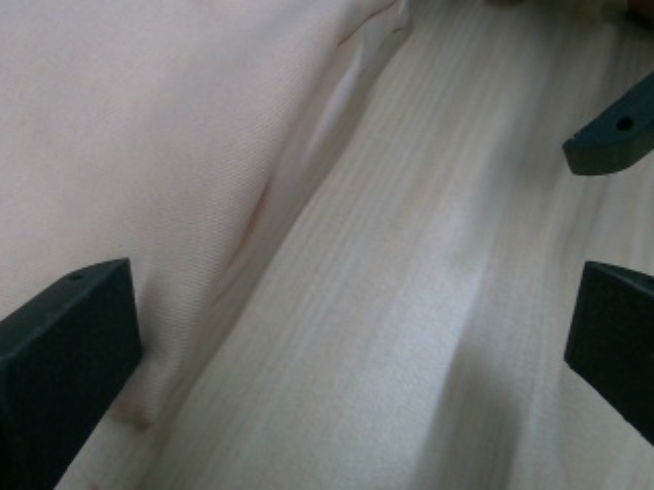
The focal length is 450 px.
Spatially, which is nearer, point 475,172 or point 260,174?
point 260,174

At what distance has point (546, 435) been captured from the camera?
0.107m

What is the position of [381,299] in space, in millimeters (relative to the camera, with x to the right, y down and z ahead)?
(14, 14, 115)

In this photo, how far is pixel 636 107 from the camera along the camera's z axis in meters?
0.096

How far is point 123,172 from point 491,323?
0.098 metres

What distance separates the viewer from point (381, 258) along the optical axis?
120 mm

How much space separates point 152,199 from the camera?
0.308ft

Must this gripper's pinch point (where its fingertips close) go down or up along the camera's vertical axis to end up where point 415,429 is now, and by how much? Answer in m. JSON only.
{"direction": "down", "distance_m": 0.035}

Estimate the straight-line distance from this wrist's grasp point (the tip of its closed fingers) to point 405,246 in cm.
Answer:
2.0

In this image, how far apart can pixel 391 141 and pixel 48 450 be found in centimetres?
11.5

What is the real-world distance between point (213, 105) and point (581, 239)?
11.1 cm

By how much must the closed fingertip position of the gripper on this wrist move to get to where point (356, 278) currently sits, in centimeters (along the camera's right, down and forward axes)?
(0.2, 0.1, 0.3)

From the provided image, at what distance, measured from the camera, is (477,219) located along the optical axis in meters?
0.131

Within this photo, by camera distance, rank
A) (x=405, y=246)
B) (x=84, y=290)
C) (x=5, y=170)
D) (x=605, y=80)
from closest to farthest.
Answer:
(x=84, y=290) → (x=5, y=170) → (x=405, y=246) → (x=605, y=80)

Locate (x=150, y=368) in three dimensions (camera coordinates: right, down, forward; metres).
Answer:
(-0.034, 0.024, 0.084)

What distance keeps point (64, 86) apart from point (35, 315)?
0.067 metres

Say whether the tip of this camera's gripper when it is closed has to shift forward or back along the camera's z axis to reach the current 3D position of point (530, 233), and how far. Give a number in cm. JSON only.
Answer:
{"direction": "forward", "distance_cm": 1.8}

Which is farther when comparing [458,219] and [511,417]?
[458,219]

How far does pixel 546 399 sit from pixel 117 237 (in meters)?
0.108

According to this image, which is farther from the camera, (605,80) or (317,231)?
(605,80)

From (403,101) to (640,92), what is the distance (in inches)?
2.65

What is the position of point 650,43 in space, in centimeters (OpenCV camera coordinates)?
(13.1, -8.1, 18.2)

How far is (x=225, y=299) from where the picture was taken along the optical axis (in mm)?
108

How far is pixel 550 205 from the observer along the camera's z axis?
0.138 m

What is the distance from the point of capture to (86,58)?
10.8 centimetres

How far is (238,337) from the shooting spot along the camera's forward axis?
105mm

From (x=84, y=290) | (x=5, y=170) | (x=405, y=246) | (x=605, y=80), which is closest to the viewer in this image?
(x=84, y=290)
